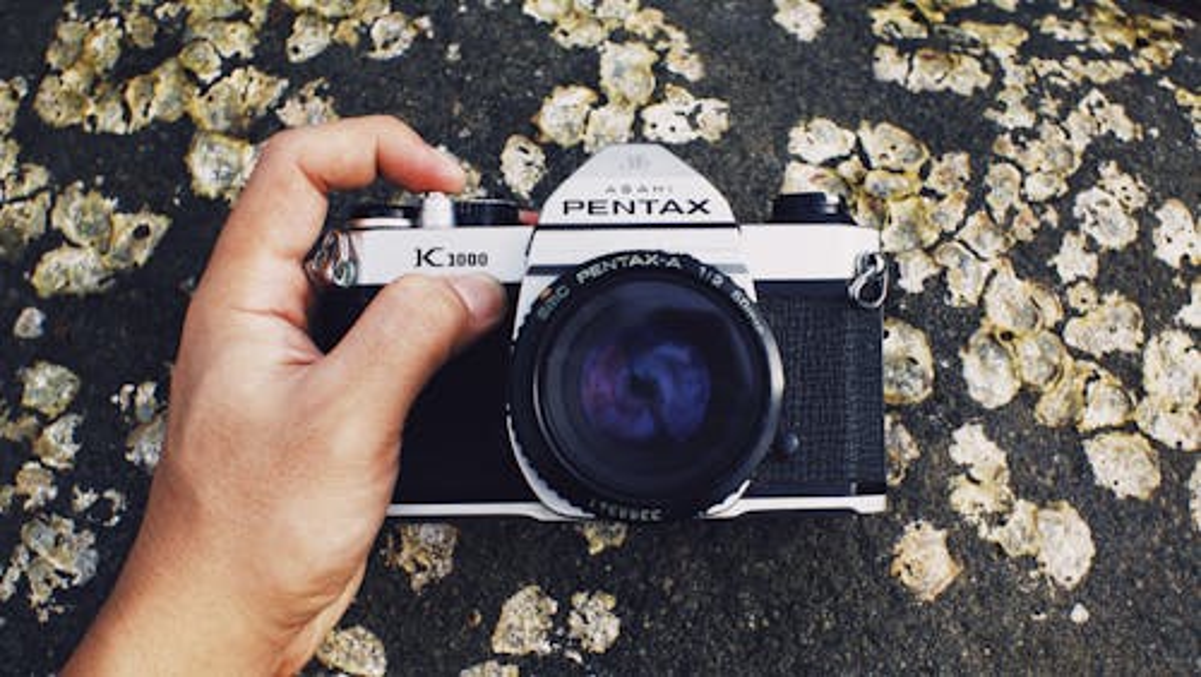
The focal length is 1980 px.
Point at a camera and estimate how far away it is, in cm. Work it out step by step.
Location: (632, 351)
Edge pixels: (311, 318), (877, 370)
Apparent size = sqrt((877 - 311)**2 + (370 - 318)**2) = 568 px
Physical size ~ 13.7 cm
Depth = focal length * physical size / apparent size = 1980 * 13.7 / 568 = 47.8 cm
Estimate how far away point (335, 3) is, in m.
0.618
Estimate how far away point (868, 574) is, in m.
0.557
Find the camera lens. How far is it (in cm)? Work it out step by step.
Location: (644, 387)
Edge pixels: (515, 387), (781, 387)
Apparent size = 781 - 515 = 266 px
Physical size ~ 6.3 cm
Depth = focal length * physical size / apparent size = 1980 * 6.3 / 266 = 46.9 cm
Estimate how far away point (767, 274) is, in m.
0.482
